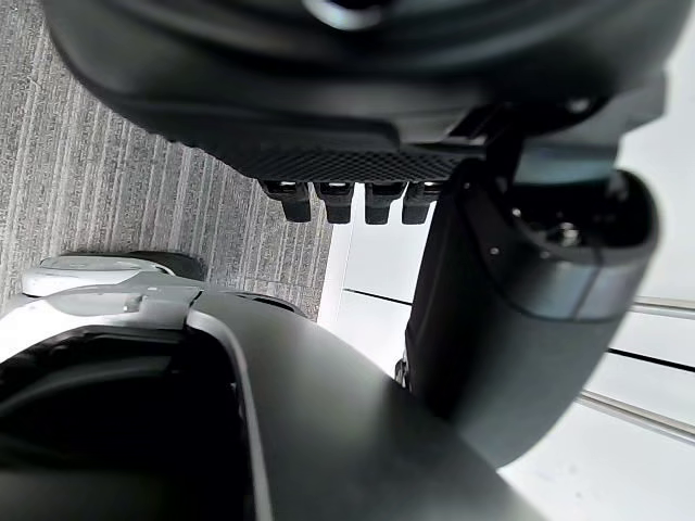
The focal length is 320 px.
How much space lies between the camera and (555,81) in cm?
4.4

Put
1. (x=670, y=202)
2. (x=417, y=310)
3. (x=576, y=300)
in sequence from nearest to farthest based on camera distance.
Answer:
(x=576, y=300), (x=417, y=310), (x=670, y=202)

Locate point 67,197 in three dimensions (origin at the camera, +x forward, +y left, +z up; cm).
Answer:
(45.6, 43.3, 11.8)

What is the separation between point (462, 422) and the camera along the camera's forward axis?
0.207ft

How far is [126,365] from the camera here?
0.070 metres

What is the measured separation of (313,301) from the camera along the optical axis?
642 millimetres

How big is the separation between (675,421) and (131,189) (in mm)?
653

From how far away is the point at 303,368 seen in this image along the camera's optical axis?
6.3cm

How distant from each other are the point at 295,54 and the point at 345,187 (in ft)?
0.317

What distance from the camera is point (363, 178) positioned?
0.282 feet

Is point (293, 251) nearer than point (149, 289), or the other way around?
point (149, 289)

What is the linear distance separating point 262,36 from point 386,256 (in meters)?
0.416

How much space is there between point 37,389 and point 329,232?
586 millimetres

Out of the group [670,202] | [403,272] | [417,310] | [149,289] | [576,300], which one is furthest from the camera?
[403,272]

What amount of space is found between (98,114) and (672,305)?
0.682 m

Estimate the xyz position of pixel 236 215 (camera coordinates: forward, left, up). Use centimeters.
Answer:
(56.0, 22.8, 11.1)

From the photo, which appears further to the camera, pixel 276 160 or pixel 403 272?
pixel 403 272

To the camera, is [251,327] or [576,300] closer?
[576,300]

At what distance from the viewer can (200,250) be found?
0.539 m

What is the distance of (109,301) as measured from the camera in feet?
0.309

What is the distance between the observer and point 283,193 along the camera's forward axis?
12.8 centimetres

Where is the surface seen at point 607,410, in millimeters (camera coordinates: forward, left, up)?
(196, -147, -81)

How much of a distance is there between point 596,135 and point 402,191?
0.082 meters
